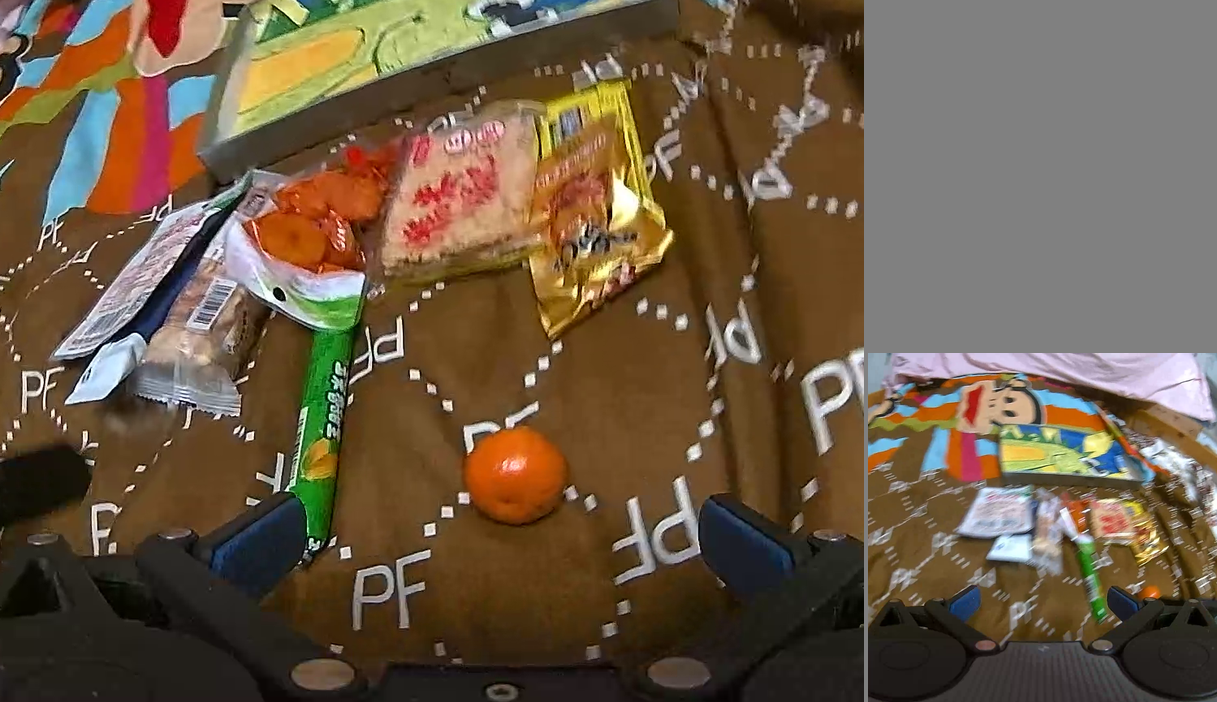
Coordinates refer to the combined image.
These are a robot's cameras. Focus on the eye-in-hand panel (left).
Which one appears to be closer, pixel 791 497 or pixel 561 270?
pixel 791 497

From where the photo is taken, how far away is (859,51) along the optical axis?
222 millimetres

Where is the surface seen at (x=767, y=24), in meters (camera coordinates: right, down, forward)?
(0.208, -0.213, 0.304)

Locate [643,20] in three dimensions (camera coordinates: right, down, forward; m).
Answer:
(0.130, -0.214, 0.331)

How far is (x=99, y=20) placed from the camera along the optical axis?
1.966 ft

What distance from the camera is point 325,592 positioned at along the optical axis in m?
0.210

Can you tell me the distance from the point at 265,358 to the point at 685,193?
205 millimetres

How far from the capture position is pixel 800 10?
10.32 inches

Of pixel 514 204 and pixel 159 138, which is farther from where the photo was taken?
pixel 159 138

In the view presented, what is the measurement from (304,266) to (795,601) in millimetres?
262

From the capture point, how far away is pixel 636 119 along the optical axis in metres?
0.281

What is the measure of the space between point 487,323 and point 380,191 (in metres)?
0.110

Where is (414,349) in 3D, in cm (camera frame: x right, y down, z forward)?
(-0.7, -0.1, 25.4)

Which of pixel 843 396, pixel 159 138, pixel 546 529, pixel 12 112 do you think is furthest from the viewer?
pixel 12 112

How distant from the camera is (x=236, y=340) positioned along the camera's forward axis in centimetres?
27.8

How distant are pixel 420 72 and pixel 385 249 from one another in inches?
5.93

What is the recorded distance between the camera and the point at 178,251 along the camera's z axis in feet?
1.076

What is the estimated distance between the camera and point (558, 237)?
250 mm

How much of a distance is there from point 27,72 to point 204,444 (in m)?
0.728

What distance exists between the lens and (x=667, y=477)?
18.5cm

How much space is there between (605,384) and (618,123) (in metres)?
0.126

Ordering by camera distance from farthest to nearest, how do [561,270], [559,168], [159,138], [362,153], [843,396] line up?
[159,138], [362,153], [559,168], [561,270], [843,396]

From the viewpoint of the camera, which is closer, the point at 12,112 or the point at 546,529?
the point at 546,529
